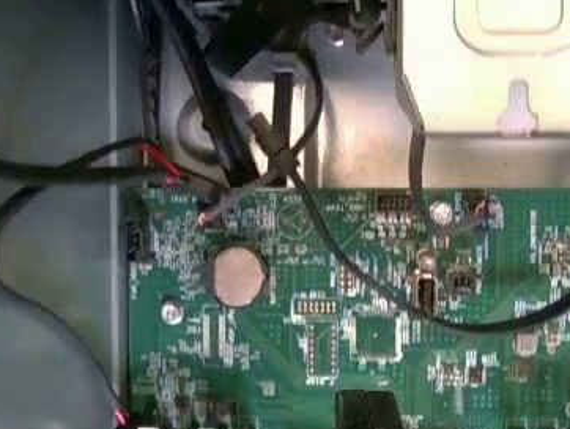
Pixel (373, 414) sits 138 millimeters from the camera.
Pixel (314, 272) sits 216 millimeters from the camera.
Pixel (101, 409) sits 209 millimeters from the camera.
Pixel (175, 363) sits 223 millimeters from the camera.
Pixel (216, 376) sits 221 millimeters from the camera.
